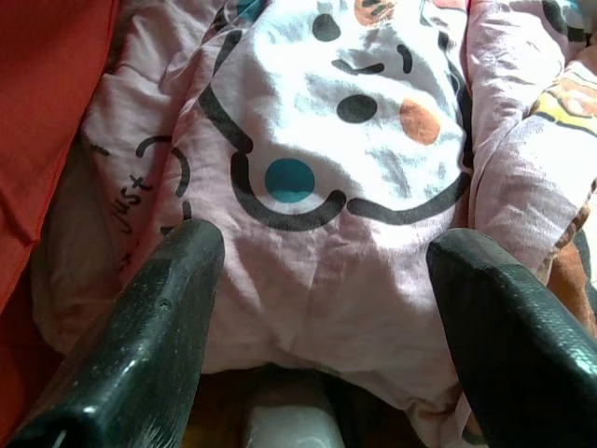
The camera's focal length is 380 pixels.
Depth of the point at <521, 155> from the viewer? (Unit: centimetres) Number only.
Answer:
19.9
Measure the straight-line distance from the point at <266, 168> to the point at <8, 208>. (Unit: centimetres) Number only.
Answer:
12.7
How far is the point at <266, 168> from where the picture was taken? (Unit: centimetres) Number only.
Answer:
20.9
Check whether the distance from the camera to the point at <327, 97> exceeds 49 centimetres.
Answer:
no
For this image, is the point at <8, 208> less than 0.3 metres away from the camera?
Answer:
yes
